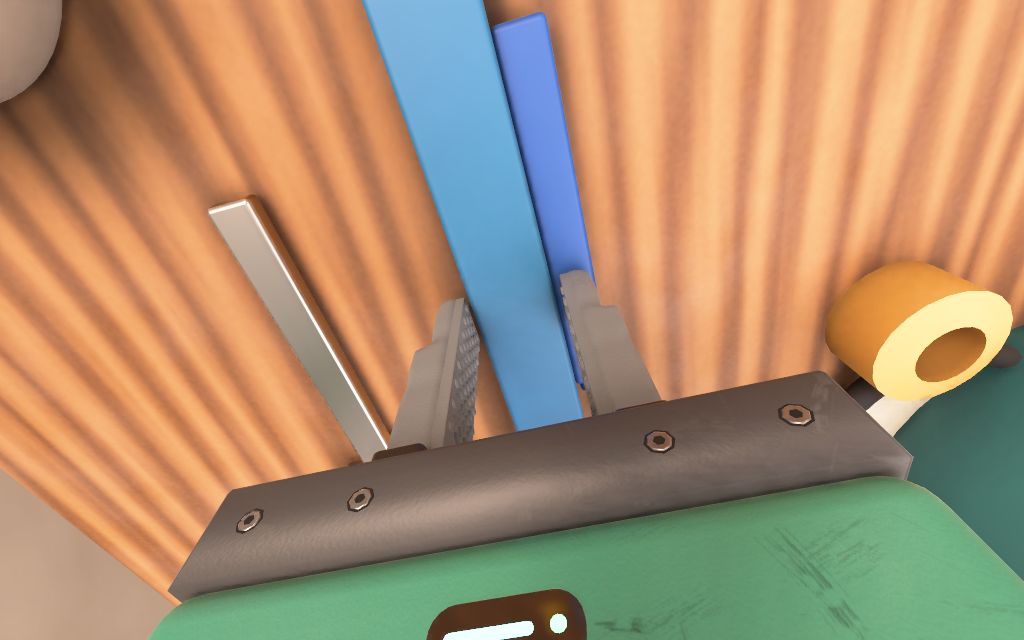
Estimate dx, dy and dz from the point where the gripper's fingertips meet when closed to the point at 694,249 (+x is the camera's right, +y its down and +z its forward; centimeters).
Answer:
(7.0, -2.3, 0.9)

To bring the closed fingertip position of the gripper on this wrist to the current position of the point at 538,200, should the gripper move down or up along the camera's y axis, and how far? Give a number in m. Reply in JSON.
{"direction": "up", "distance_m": 0.035}

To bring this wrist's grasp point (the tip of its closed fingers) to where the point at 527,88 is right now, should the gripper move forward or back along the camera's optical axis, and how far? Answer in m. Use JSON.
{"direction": "back", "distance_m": 0.038}

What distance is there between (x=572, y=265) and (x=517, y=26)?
7.3cm

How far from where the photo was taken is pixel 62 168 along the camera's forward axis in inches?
5.64

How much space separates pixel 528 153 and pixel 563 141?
0.44 inches

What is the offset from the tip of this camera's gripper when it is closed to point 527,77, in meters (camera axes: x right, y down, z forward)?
(0.002, -0.065, -0.039)

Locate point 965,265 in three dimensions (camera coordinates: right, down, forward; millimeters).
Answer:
(193, -23, 187)

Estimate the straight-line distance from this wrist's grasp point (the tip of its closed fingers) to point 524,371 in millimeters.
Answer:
26

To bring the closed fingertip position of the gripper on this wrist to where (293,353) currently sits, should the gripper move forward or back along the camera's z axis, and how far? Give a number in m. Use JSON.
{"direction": "forward", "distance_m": 0.020}

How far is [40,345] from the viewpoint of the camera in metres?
0.175

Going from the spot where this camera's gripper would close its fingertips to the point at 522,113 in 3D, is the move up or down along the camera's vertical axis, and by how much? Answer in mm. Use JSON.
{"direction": "up", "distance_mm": 57}

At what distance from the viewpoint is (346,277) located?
17.0 centimetres

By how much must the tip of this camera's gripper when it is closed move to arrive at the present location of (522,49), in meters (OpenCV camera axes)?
(0.001, -0.071, -0.042)

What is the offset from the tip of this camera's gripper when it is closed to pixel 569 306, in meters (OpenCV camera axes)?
(0.016, 0.000, -0.028)

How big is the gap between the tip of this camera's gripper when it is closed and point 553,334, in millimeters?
17

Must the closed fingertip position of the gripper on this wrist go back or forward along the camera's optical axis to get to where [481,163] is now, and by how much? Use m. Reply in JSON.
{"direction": "back", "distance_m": 0.032}

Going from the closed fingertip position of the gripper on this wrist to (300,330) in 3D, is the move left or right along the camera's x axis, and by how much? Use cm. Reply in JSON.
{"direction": "left", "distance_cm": 8.4}

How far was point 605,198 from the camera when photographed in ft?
0.529

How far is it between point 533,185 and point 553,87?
0.028m
